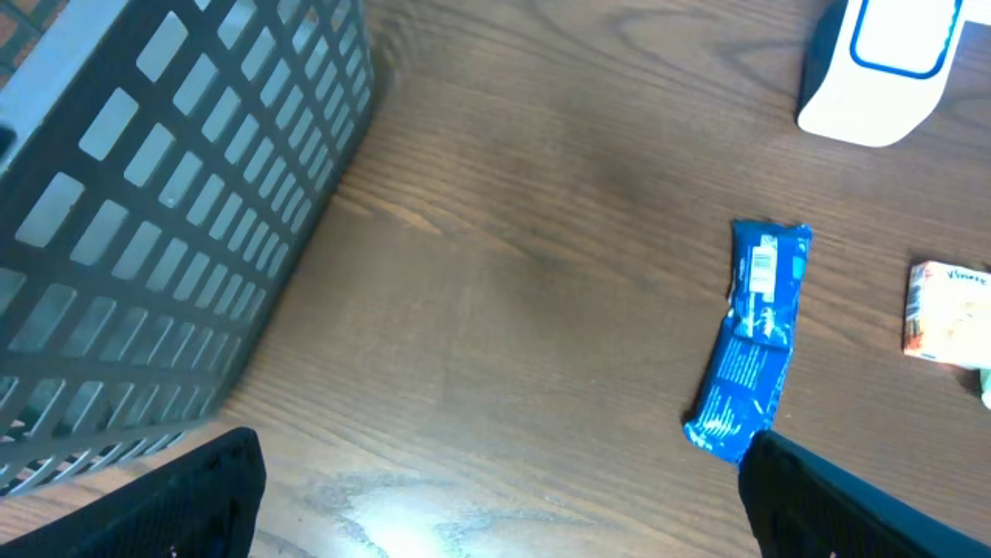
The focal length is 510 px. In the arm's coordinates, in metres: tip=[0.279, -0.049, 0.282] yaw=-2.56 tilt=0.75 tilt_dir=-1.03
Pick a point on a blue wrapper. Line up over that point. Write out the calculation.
Blue wrapper: pixel (754, 346)
Where the gripper would land: (482, 436)
Offset right in the picture ≈ 0.202 m
Offset up in the picture ≈ 0.066 m
Picture right, in the arm's axes = (cos(yaw), sin(yaw)) = (cos(-2.56), sin(-2.56)) = (-0.836, -0.549)
Picture up, in the arm's axes = (-sin(yaw), cos(yaw)) = (0.549, -0.836)
Move = offset right · picture right + offset up · picture up = 0.202 · (-0.836, -0.549) + 0.066 · (0.549, -0.836) = (-0.133, -0.166) m
New position = tip + move = (0.279, -0.049) + (-0.133, -0.166) = (0.146, -0.215) m
Length of the move = √((-0.133)² + (-0.166)²) = 0.213 m
Lined up before the move (within 0.02 m)? 0.213 ≥ 0.02, so no
